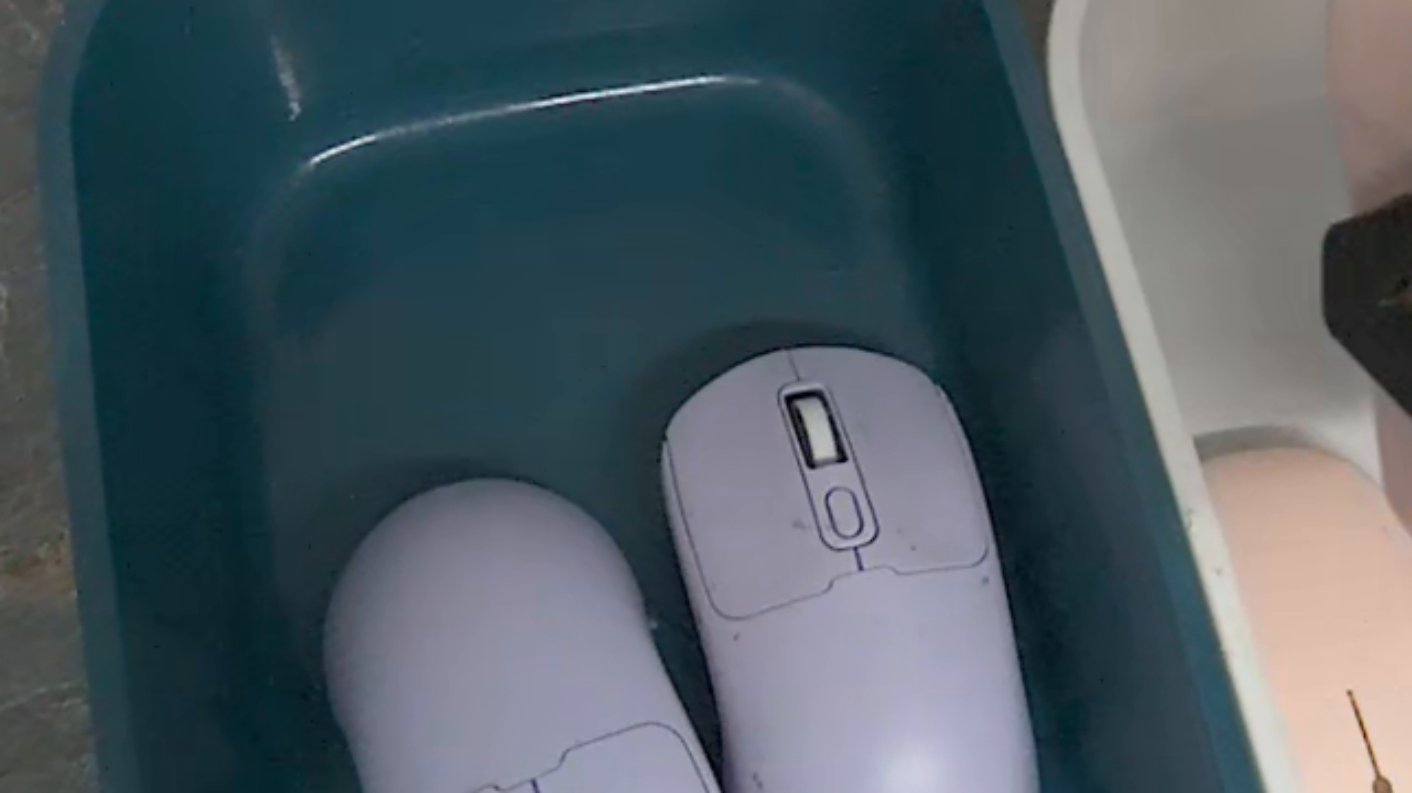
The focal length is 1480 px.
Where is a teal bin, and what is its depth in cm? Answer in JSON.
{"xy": [514, 111], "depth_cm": 31.4}
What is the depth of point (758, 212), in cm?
31.6
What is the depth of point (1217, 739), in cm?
22.7
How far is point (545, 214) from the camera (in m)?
0.311
